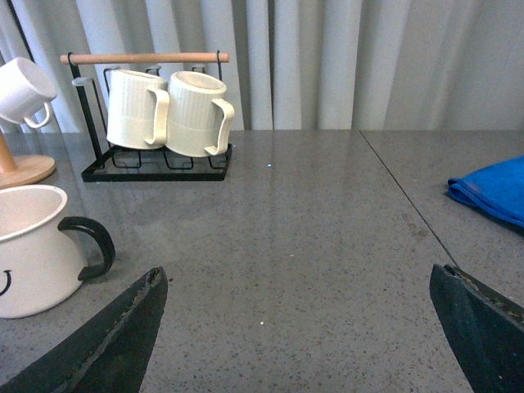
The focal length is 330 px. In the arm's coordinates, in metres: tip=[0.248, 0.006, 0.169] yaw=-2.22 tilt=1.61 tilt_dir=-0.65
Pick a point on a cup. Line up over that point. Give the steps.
Cup: pixel (37, 254)
Where the gripper would land: below the image
Error right in the image ~ -0.192 m
Error up in the image ~ 0.132 m
Image right, in the arm's axes = (cos(yaw), sin(yaw)) = (cos(-2.22), sin(-2.22)) = (-0.605, -0.797)
Image up, in the arm's axes = (-sin(yaw), cos(yaw)) = (0.797, -0.605)
Move = error right * image right + error up * image up = -0.192 * (-0.605, -0.797) + 0.132 * (0.797, -0.605) = (0.221, 0.073) m
Target = tip + move = (0.248, 0.006) + (0.221, 0.073) = (0.469, 0.079) m
Length of the move = sqrt(0.221**2 + 0.073**2) = 0.233 m
Lined up before moving (within 0.02 m)? 0.233 >= 0.02, so no
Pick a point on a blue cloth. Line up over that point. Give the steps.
Blue cloth: pixel (491, 192)
Where the gripper would land: below the image
Error right in the image ~ 0.291 m
Error up in the image ~ 0.305 m
Image right, in the arm's axes = (cos(yaw), sin(yaw)) = (cos(-2.22), sin(-2.22)) = (-0.605, -0.797)
Image up, in the arm's axes = (-sin(yaw), cos(yaw)) = (0.797, -0.605)
Move = error right * image right + error up * image up = 0.291 * (-0.605, -0.797) + 0.305 * (0.797, -0.605) = (0.067, -0.416) m
Target = tip + move = (0.248, 0.006) + (0.067, -0.416) = (0.315, -0.410) m
Length of the move = sqrt(0.067**2 + (-0.416)**2) = 0.421 m
Lined up before moving (within 0.02 m)? 0.421 >= 0.02, so no
